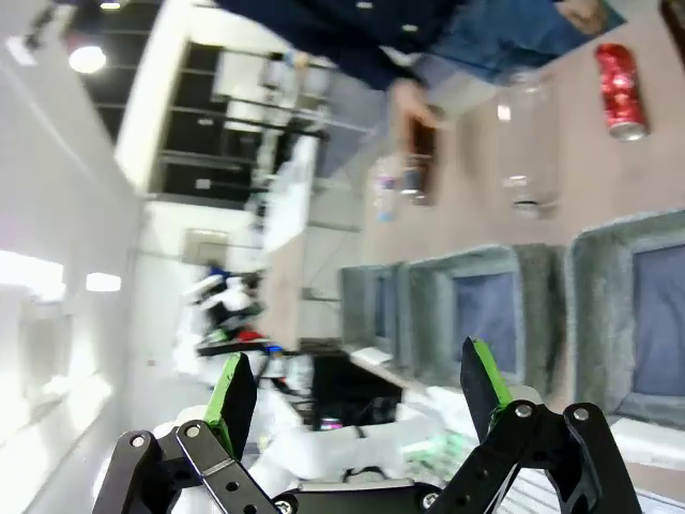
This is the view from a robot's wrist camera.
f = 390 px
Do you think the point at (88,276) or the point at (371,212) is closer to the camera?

The point at (371,212).

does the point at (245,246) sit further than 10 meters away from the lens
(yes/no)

No.

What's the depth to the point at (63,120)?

Approximately 2.36 meters.

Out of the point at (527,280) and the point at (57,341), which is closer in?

The point at (527,280).

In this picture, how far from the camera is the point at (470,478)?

Approximately 0.07 meters.

